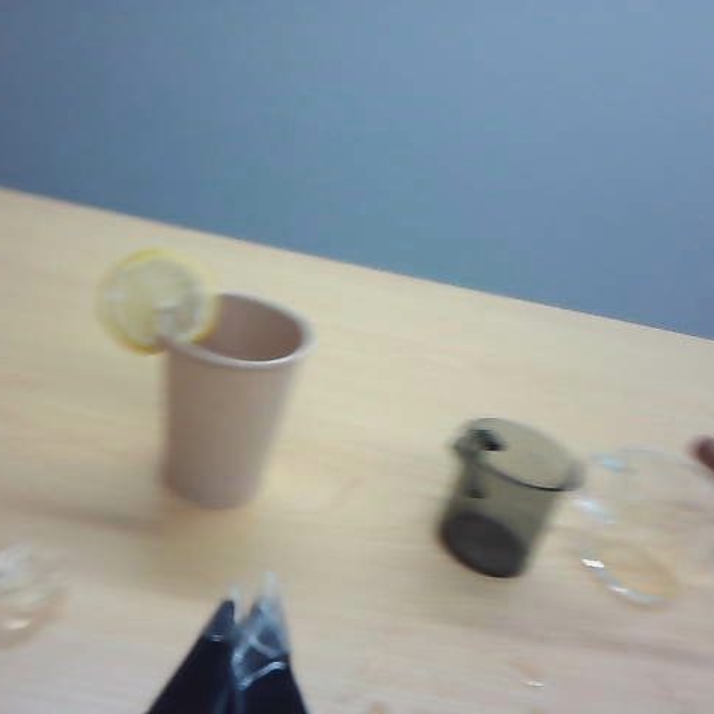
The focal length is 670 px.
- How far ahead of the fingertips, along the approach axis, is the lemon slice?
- ~223 mm.
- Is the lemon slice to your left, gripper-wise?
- Yes.
